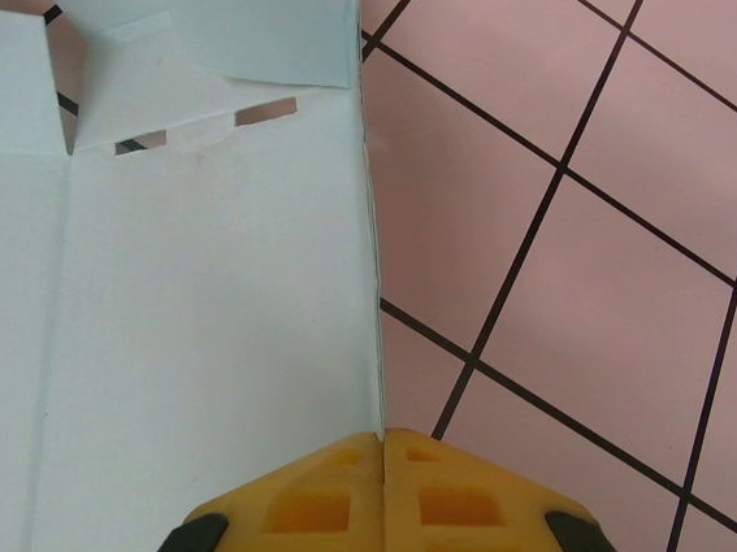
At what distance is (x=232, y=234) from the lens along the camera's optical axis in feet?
0.478

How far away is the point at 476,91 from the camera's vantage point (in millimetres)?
228

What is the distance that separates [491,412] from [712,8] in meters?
0.273

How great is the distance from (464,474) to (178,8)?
155 millimetres

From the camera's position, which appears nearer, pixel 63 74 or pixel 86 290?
pixel 86 290

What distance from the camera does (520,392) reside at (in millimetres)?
192

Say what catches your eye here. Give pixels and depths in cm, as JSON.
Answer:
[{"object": "paper box", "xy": [190, 317], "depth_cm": 14.3}]

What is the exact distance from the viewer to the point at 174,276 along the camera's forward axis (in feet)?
0.484

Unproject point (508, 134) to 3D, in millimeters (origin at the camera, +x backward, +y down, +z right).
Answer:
(-225, -63, 62)

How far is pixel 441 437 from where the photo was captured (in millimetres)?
180

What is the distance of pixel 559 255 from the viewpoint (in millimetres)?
214

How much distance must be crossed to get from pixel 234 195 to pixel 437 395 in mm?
98

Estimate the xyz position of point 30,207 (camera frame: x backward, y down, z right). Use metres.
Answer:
(-0.160, -0.022, -0.106)

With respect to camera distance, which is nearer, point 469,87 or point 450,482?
point 450,482

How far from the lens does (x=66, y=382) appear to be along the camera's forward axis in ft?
0.478

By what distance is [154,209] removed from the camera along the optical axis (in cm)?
15.5

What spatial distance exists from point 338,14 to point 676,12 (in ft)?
0.775

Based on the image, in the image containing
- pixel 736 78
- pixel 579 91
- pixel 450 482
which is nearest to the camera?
pixel 450 482
